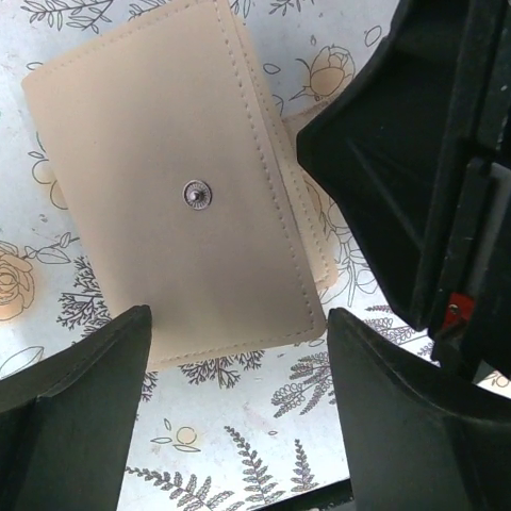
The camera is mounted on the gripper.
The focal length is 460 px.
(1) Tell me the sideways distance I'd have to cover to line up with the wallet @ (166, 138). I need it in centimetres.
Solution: left: 2
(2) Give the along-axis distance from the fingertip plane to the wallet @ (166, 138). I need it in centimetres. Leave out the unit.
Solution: 3
